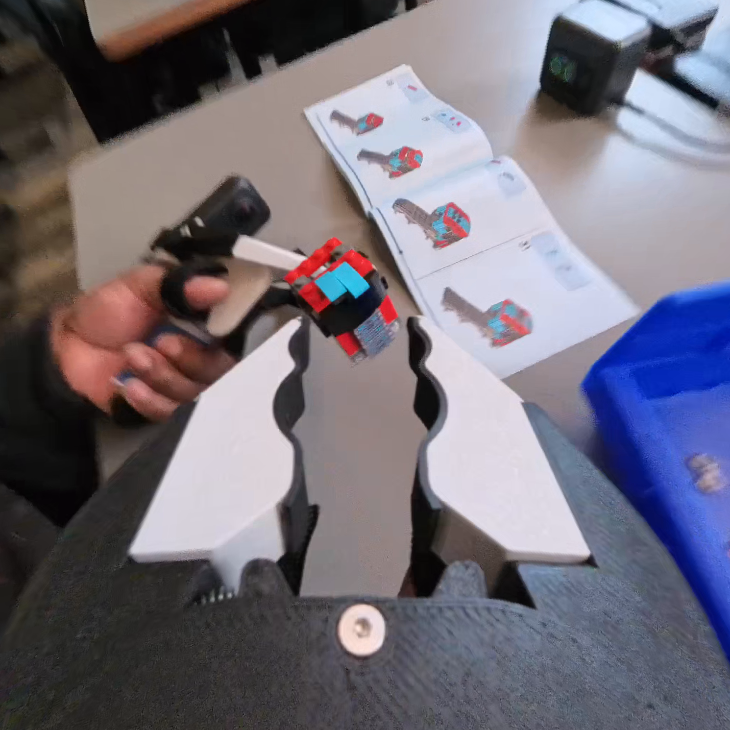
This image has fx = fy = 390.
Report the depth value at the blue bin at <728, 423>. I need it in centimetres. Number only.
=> 23.0
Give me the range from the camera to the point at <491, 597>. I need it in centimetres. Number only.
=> 6.9
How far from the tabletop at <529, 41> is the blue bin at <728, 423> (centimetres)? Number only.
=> 43.7
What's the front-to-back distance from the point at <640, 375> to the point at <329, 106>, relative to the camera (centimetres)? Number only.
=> 22.6
